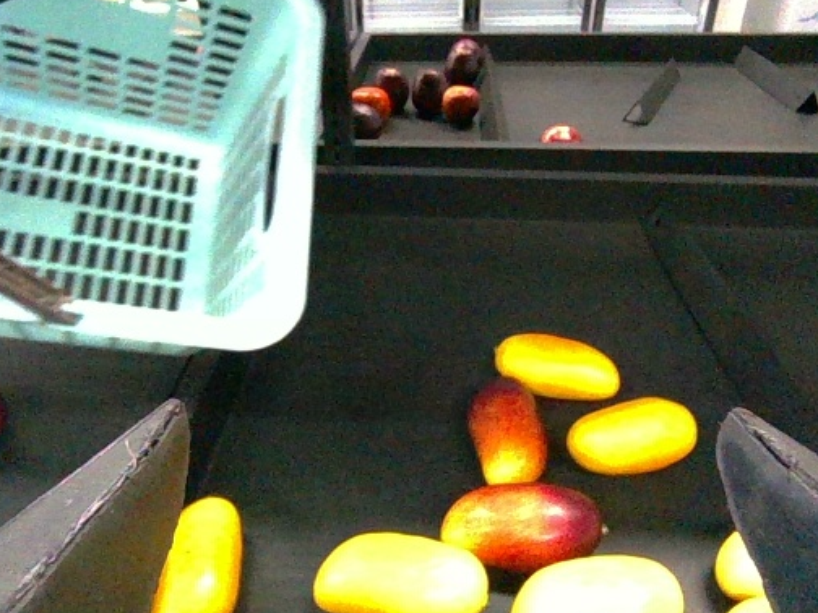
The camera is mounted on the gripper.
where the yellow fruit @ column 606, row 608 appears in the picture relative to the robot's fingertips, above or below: below
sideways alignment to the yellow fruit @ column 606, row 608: 13 cm to the right
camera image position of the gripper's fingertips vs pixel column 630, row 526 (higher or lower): higher
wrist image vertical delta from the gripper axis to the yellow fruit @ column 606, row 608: 33 cm down
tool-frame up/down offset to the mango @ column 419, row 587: 33 cm down
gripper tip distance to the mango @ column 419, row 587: 39 cm
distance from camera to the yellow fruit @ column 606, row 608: 43 cm
